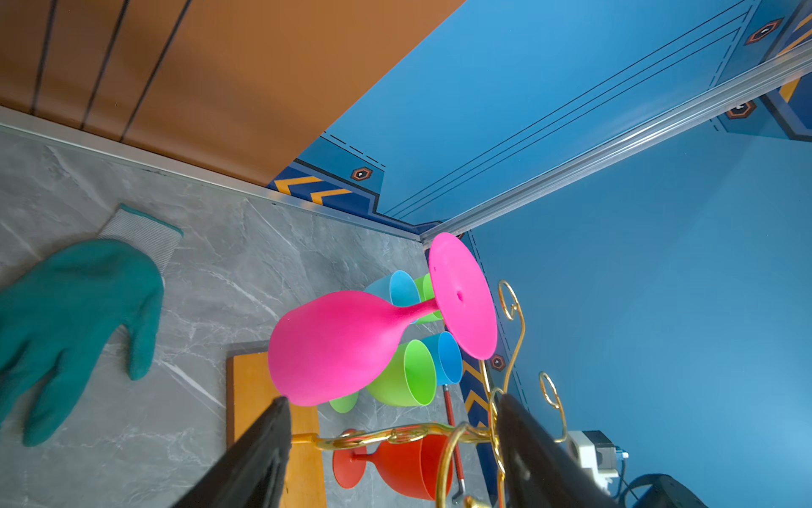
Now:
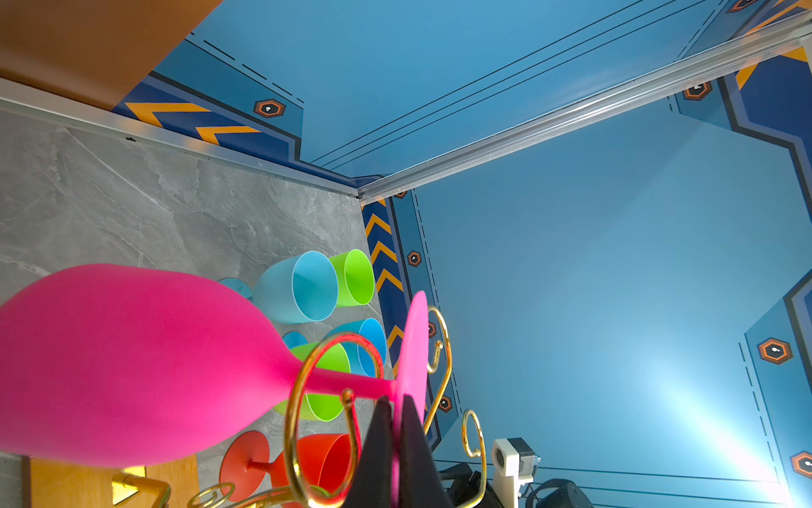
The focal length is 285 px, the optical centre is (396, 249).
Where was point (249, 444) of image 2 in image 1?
hidden
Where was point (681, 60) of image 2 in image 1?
[715, 87]
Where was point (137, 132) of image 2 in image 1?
[278, 199]
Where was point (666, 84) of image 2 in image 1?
[704, 110]
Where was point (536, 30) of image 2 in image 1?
[564, 89]
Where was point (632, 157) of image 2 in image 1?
[685, 177]
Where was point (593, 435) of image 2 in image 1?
[704, 478]
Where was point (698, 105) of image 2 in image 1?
[745, 122]
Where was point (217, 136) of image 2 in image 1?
[323, 198]
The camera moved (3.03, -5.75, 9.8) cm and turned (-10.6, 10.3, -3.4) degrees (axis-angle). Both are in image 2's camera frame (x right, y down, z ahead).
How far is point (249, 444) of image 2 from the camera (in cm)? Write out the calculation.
Match in image 1: hidden, so can't triangulate
Estimated depth ≈ 40.3 cm
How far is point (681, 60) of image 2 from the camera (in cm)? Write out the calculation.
Match in image 1: (715, 87)
Lens distortion: small, but non-square pixels can throw off triangulation
Estimated depth ≈ 55.9 cm
